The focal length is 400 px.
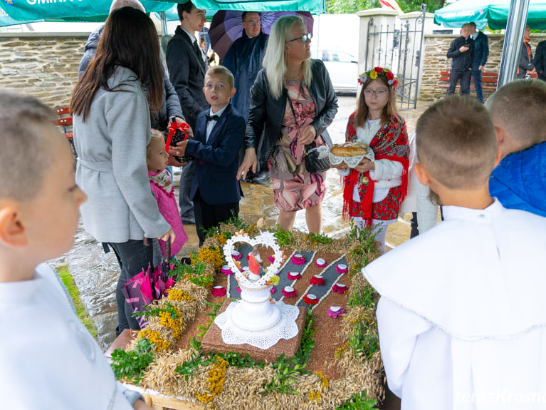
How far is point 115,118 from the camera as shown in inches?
77.2

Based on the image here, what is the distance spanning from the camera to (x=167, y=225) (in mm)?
2287

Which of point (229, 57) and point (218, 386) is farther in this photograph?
point (229, 57)

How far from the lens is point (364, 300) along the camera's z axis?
2160 millimetres

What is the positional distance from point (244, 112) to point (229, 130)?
2.24m

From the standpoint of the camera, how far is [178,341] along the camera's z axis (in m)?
2.01

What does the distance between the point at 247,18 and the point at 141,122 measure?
2828mm

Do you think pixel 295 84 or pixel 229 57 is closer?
pixel 295 84

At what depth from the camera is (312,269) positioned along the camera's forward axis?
2.64m

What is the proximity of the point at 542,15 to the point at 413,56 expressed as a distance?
19.3 ft

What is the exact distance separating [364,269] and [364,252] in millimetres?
1328

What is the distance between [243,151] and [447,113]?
2.10 metres

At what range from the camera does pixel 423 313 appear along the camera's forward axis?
1.30 m

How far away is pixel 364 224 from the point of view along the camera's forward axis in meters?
3.04

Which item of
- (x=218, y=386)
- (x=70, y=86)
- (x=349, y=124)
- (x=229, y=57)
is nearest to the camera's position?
(x=218, y=386)

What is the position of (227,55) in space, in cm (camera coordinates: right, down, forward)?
(-55, -180, 485)

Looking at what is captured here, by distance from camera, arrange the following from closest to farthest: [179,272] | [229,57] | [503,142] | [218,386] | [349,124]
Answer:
[218,386], [503,142], [179,272], [349,124], [229,57]

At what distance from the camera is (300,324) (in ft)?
6.48

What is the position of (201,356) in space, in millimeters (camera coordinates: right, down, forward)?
(-335, 710, 1883)

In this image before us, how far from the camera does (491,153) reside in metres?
1.32

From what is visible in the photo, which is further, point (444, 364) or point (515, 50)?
point (515, 50)

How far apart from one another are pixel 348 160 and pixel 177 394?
5.92 feet

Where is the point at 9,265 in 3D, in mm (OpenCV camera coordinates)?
(-497, 114, 752)
